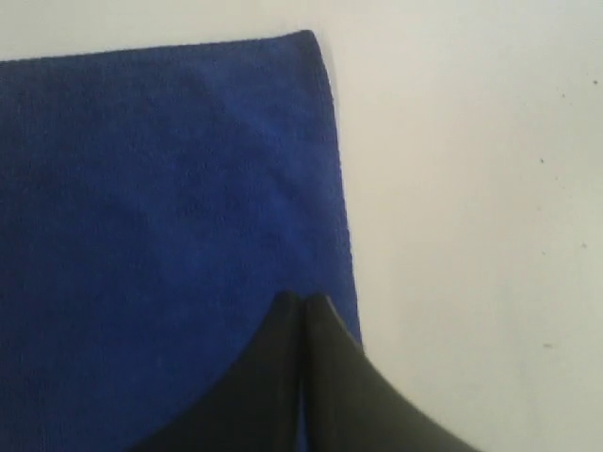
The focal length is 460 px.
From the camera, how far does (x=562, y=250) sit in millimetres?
228

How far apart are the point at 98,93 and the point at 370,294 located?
15.9cm

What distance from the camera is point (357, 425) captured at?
65 millimetres

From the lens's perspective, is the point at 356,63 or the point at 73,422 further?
the point at 356,63

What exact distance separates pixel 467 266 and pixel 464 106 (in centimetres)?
8.3

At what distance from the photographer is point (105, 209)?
21.0 cm

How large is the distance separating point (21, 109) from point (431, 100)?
0.198m

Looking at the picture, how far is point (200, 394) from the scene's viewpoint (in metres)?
0.196

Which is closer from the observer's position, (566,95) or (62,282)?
(62,282)

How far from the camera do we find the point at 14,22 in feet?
0.744

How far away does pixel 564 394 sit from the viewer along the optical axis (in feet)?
0.698

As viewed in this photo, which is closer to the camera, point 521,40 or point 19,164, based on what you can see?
point 19,164

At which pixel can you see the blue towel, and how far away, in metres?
(159, 207), 0.212 metres

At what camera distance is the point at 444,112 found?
239 millimetres

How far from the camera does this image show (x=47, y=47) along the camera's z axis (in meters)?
0.226

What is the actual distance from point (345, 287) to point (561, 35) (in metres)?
0.185

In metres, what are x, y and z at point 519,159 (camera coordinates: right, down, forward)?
(0.111, -0.024, 0.237)

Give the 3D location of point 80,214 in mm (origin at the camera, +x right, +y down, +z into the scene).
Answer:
(-98, 4, 208)
